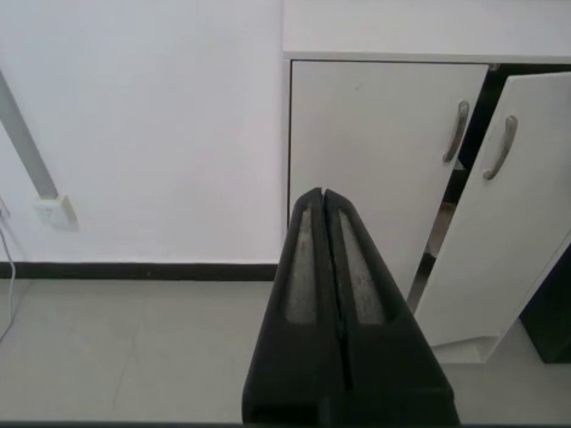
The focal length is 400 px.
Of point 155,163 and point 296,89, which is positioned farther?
point 155,163

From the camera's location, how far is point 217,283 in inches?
39.11

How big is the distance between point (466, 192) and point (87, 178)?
692mm

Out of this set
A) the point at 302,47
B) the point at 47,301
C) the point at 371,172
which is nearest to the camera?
the point at 302,47

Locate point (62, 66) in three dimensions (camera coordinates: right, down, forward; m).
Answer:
(-0.364, -0.241, 0.655)

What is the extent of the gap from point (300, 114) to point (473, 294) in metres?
0.457

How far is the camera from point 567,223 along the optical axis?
22.15 inches

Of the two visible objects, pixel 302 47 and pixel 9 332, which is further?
pixel 9 332

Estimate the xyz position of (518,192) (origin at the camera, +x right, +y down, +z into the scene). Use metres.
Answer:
(0.310, -0.029, 0.526)

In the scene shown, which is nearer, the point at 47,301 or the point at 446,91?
the point at 446,91

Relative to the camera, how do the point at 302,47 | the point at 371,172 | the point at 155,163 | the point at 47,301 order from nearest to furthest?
the point at 302,47
the point at 371,172
the point at 155,163
the point at 47,301

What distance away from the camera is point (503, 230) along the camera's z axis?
1.879 feet

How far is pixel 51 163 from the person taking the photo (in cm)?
77.7

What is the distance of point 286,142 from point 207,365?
0.579 m

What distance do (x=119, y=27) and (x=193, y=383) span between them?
26.30 inches

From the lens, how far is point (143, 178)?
31.52 inches

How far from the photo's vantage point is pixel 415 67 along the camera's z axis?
41.3cm

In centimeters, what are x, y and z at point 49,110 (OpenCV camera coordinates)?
(-41.6, -18.1, 70.6)

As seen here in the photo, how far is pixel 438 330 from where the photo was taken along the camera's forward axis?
0.756 meters

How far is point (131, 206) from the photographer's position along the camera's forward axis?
0.849 metres

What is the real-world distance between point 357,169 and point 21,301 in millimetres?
896

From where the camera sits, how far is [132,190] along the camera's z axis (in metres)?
0.822

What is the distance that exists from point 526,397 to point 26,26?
1.134 m
